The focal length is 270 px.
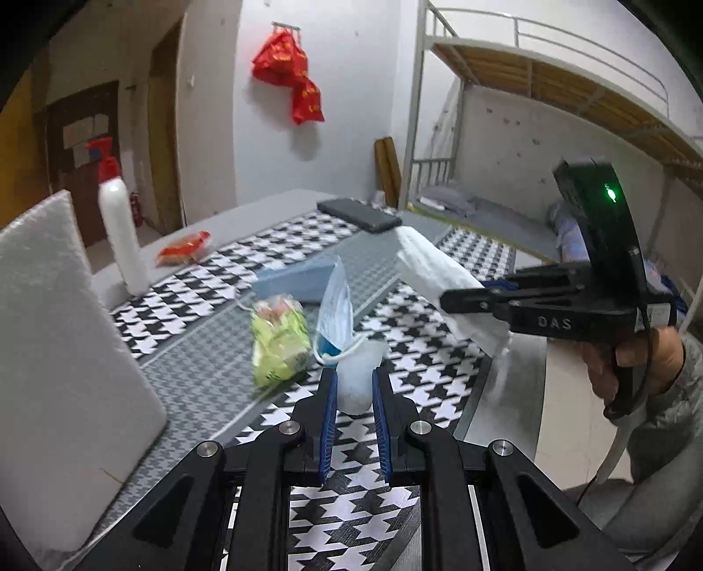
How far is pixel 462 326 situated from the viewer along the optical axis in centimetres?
20.6

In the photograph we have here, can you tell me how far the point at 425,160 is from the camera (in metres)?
1.44

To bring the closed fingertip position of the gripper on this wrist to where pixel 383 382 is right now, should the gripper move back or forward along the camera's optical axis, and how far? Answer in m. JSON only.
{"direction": "back", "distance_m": 0.023}

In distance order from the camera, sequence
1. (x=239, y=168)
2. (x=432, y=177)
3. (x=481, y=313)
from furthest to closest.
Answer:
(x=432, y=177) > (x=239, y=168) > (x=481, y=313)

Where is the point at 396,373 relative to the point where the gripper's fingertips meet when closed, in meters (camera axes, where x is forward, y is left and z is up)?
(0.076, -0.033, -0.018)

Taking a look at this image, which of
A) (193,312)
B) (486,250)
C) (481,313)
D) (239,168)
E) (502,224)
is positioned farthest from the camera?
(502,224)

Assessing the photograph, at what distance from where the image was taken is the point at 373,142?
2.00 metres

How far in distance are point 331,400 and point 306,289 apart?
169 mm

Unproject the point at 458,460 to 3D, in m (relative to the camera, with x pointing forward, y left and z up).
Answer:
(0.059, -0.027, -0.041)

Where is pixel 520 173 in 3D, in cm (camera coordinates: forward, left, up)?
(166.9, -133.0, 105.8)

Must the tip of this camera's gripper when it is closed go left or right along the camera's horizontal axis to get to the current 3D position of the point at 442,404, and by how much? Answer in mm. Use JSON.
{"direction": "right", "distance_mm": 66}

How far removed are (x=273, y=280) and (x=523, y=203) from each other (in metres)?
2.26

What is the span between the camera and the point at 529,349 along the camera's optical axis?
23.2 centimetres

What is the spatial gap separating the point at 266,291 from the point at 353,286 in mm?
98

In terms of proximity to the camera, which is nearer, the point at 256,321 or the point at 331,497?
the point at 331,497

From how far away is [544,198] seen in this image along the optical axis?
1.64 meters

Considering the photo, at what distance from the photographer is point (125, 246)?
21.9 cm

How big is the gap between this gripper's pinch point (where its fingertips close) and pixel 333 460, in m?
0.06

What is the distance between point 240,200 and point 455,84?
1.93 metres

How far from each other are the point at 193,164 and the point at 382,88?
1.63 metres

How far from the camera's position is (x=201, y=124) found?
3.723ft

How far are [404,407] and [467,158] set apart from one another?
2.38 m

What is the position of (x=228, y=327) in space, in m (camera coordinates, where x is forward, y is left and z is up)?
(0.233, 0.116, -0.021)

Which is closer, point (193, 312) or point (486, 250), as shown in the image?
point (193, 312)

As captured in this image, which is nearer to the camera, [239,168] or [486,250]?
[486,250]

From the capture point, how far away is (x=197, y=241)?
32.6 centimetres

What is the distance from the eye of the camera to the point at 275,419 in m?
0.17
